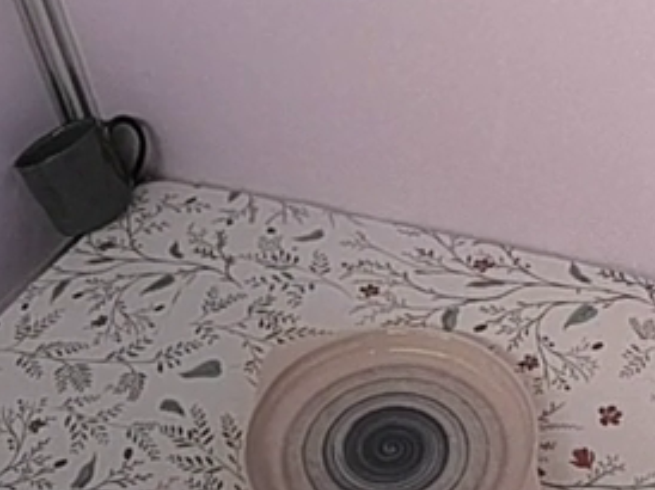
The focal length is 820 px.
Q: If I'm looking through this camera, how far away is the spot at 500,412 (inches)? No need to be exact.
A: 20 inches
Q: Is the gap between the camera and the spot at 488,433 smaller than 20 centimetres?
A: No
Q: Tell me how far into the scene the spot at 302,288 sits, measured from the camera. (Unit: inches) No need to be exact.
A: 26 inches
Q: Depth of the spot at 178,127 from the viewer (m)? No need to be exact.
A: 0.77 metres
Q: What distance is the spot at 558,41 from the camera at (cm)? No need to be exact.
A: 53 centimetres
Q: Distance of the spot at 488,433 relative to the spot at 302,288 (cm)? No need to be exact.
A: 21 centimetres
